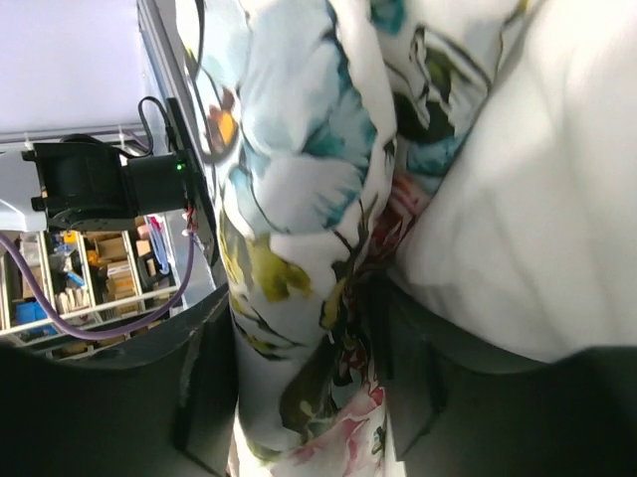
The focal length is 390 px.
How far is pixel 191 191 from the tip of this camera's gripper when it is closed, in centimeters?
31.0

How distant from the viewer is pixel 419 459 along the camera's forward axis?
0.081 meters

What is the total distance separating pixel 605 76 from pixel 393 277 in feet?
0.290

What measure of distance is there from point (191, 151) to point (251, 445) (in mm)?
365

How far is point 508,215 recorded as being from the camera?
0.323 feet

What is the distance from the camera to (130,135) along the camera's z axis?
71.1 centimetres

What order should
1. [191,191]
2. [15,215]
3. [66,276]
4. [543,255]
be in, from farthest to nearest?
[66,276]
[191,191]
[15,215]
[543,255]

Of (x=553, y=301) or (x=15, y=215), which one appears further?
(x=15, y=215)

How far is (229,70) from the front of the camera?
8.1cm

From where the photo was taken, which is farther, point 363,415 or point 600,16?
point 363,415

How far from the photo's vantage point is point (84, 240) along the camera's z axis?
3380 millimetres

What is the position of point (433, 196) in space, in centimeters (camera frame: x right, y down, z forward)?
(3.4, -1.2, 11.6)

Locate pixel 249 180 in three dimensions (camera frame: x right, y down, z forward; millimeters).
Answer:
(-16, -13, 87)

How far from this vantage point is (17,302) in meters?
3.314

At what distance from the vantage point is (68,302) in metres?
3.255

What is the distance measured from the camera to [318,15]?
0.074 metres

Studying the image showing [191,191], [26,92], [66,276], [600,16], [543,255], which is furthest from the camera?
[66,276]

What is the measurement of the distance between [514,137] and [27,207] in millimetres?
381

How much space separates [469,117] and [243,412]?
0.339 feet

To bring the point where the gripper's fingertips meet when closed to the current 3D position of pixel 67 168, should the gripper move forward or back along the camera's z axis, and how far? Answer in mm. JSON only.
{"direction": "forward", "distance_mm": 203}

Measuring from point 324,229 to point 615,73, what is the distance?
64 mm

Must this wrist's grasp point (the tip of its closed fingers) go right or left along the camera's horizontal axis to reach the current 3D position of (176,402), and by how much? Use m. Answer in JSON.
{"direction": "left", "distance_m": 0.021}

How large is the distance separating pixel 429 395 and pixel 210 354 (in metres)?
0.046

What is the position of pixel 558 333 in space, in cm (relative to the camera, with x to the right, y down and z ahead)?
(5.8, 2.3, 9.3)

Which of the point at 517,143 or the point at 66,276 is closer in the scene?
the point at 517,143

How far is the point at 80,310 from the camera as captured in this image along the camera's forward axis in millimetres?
3245

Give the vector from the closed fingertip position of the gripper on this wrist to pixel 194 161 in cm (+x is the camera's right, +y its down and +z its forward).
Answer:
(-13.3, -10.1, 27.2)
